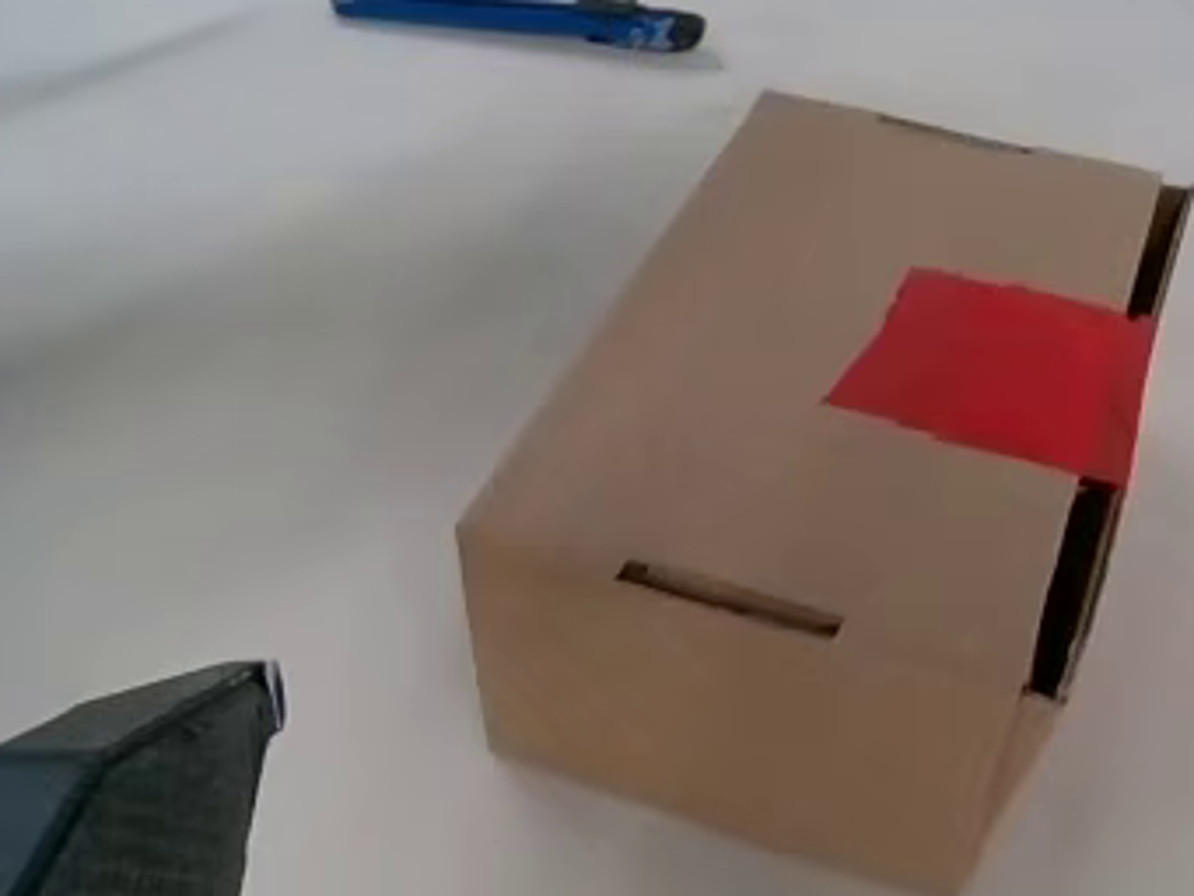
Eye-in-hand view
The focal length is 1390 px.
Prompt: How wide is the box at pixel (782, 558) where the fingers would close on it?
(A) 0.21 m
(B) 0.14 m
(C) 0.09 m
(D) 0.32 m
Response: C

